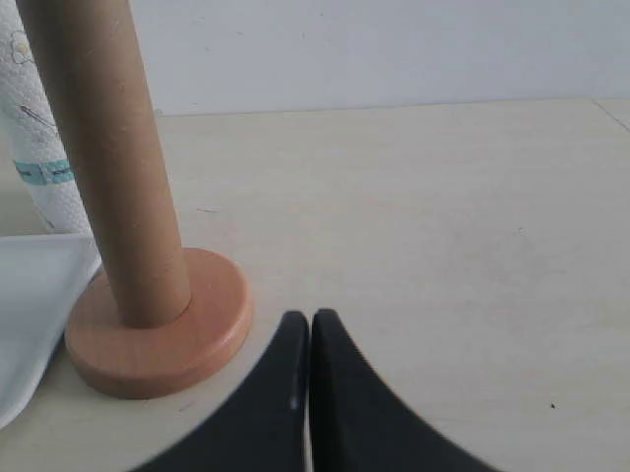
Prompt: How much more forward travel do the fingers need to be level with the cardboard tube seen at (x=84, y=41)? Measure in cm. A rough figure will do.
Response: 14 centimeters.

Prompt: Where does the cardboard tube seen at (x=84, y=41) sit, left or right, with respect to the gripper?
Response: Left.

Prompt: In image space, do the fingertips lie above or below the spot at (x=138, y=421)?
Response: Above.

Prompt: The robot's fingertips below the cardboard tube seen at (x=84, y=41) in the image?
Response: Yes.

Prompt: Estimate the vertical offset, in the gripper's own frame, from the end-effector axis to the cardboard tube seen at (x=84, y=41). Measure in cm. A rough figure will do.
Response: Up 7 centimeters.

